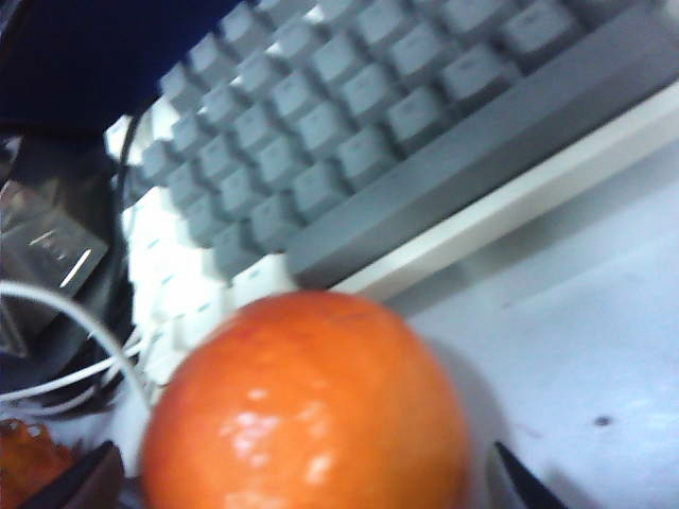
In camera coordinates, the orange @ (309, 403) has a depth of 0.083m.
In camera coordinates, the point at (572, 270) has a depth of 0.135m.
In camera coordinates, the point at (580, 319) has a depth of 0.130m.
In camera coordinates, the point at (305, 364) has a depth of 0.087m.
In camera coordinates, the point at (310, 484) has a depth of 0.079m.
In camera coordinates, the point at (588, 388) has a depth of 0.123m.
